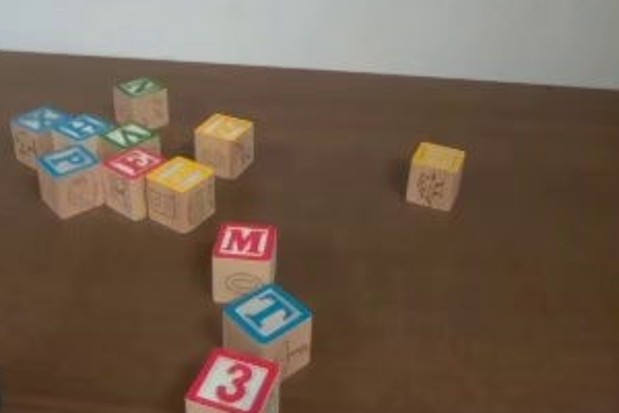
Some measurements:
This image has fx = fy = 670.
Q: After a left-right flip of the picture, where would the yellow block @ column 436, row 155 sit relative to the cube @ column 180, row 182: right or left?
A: Left.
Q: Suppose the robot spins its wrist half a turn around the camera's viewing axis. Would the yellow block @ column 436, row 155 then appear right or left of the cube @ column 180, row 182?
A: Left.
